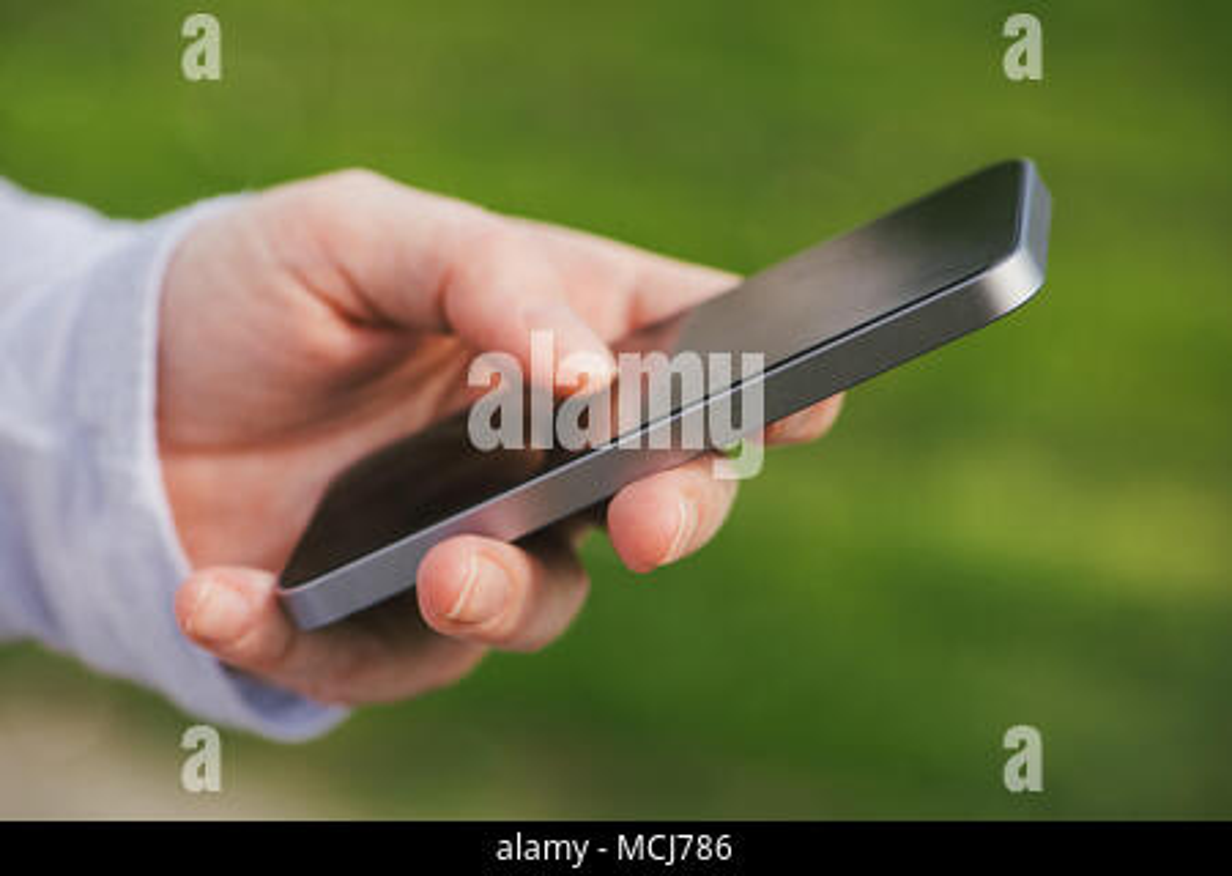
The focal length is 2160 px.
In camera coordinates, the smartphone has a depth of 32 centimeters.
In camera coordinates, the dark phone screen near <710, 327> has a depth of 33 centimeters.
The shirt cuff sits 35 centimeters from the camera.
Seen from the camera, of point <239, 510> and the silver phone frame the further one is point <239, 510>.
